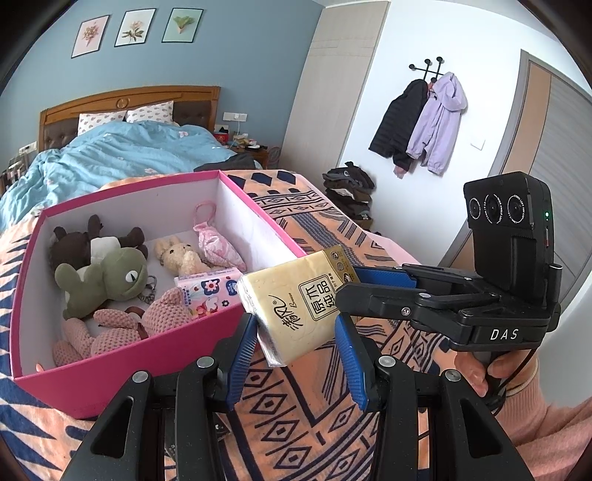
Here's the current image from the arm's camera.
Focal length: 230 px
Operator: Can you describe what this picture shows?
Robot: In a bedroom, a black gripper marked DAS holds a gold and cream package beside a pink box of soft toys on a patterned cloth, with another gripper's blue-tipped jaws in the foreground.
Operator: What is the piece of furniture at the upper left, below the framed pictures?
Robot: A bed
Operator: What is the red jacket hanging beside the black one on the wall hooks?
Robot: It's lavender, not red.
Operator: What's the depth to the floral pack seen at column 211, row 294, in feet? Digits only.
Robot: 0.7
